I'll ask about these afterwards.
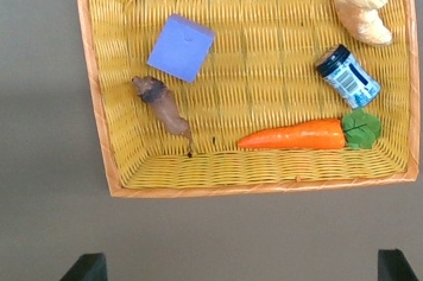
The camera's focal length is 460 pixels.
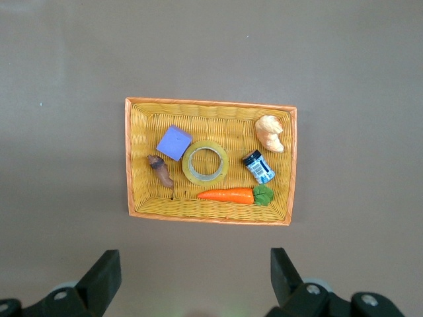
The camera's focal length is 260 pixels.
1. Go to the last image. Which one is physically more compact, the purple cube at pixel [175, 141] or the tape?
purple cube
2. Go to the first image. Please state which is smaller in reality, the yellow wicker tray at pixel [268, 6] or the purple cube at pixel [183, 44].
purple cube
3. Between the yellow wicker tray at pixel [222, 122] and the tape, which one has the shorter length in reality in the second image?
tape
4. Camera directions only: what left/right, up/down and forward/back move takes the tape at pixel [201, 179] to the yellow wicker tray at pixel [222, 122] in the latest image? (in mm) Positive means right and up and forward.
[51, 144, 12]
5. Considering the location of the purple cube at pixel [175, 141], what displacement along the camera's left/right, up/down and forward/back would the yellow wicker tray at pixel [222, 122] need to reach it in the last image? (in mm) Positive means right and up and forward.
[-110, -52, -54]
